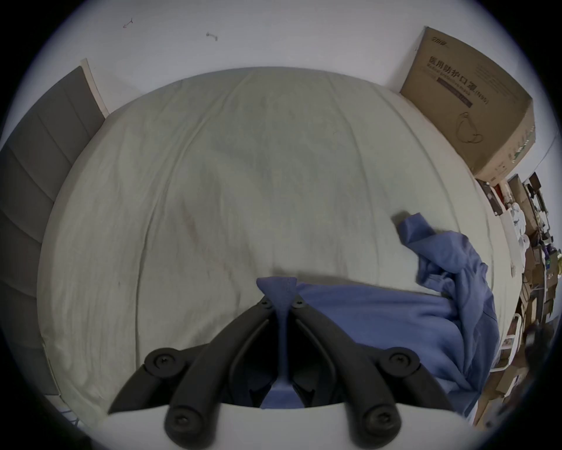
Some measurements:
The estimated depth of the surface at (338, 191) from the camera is 19.4 cm.
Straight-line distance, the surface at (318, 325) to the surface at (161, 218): 19.4 cm.
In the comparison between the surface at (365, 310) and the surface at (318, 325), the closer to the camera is the surface at (318, 325).
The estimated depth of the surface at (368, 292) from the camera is 14.3 cm.
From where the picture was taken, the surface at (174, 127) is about 24.3 cm away.
